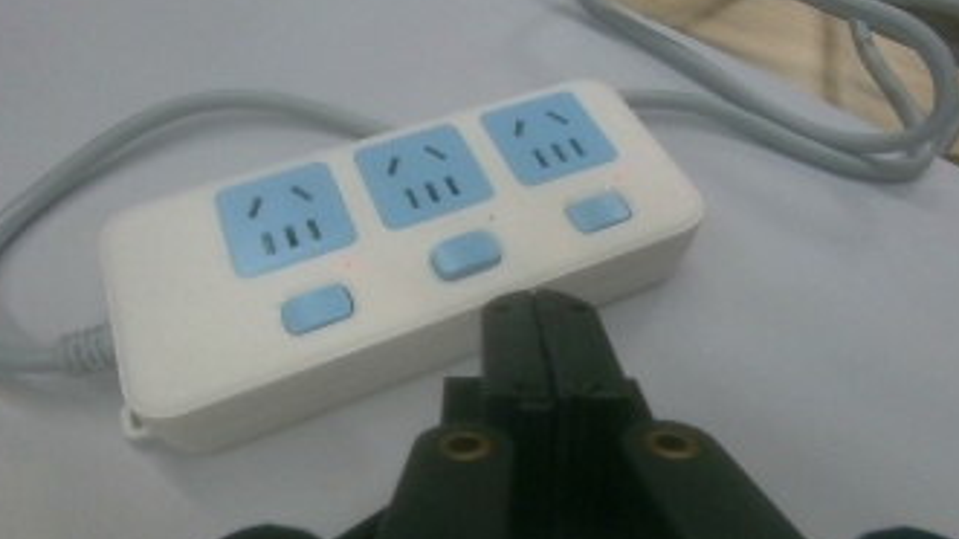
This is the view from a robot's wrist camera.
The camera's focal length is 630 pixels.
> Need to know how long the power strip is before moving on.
It's 16.7cm long.
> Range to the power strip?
I'd say 17.4cm.
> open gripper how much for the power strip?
Approximately 7.4cm.
